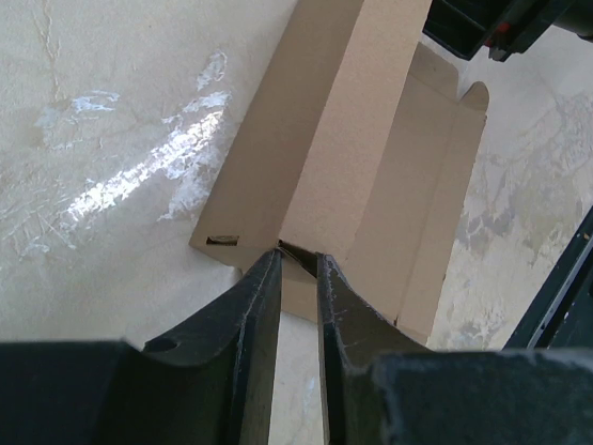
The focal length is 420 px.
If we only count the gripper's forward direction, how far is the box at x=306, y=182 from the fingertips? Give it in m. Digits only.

0.022

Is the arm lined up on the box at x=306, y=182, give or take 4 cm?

Yes.

